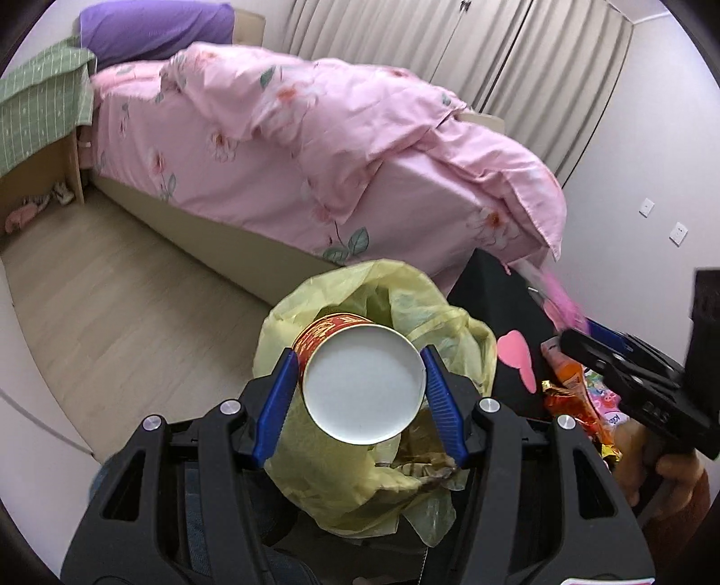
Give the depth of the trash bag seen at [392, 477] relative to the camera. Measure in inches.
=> 6.4 in.
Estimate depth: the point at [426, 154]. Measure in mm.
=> 479 mm.
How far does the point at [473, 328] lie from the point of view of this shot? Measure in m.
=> 0.303 m.
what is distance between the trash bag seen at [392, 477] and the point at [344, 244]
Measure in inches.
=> 18.7 in.
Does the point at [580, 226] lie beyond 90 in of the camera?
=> Nope.
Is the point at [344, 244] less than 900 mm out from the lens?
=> Yep.
